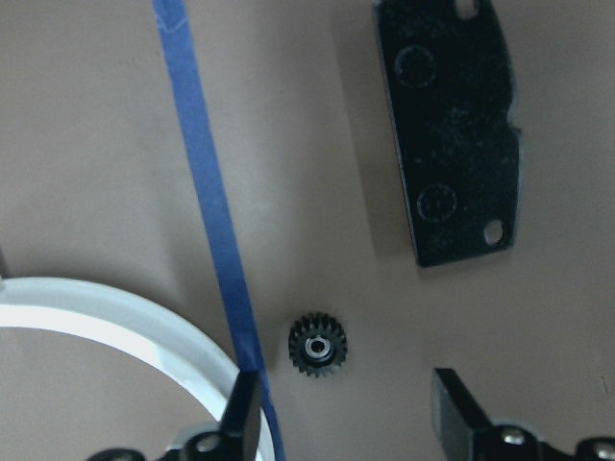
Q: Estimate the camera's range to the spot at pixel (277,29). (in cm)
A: 14.7 cm.
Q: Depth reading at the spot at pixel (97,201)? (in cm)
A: 15.7 cm.
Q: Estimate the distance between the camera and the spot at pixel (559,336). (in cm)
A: 17.7 cm.
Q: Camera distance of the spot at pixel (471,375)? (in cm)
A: 17.9 cm.
